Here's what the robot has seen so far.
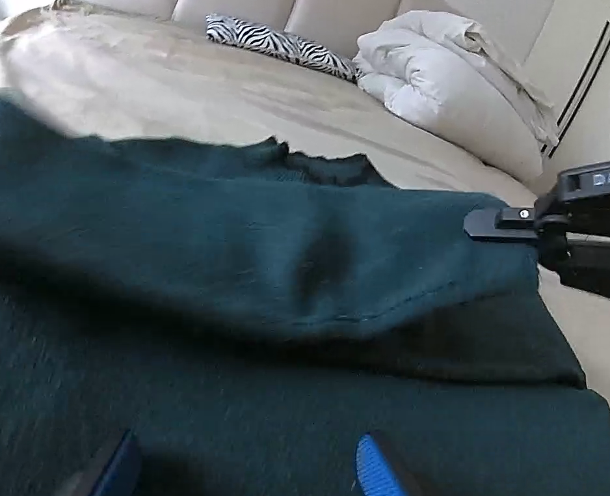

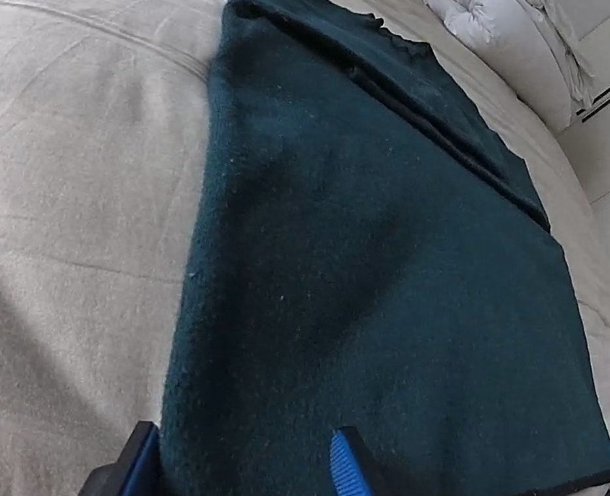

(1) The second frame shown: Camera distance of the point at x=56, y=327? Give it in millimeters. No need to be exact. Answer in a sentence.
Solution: The point at x=56, y=327 appears at a camera distance of 89 mm.
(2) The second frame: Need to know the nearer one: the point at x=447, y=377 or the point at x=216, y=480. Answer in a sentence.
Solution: Measured from the camera, the closer of the point at x=447, y=377 and the point at x=216, y=480 is the point at x=216, y=480.
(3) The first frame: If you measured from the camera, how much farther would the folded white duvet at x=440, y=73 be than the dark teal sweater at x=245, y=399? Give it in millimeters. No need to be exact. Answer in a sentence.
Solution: The folded white duvet at x=440, y=73 sits deeper in the scene than the dark teal sweater at x=245, y=399, by 800 mm.
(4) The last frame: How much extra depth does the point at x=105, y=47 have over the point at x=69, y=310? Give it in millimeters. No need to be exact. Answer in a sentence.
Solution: The depth of the point at x=105, y=47 exceeds that of the point at x=69, y=310 by 62 mm.
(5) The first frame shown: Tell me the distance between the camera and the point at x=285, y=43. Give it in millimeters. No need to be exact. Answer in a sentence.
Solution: The distance from the camera to the point at x=285, y=43 is 1195 mm.
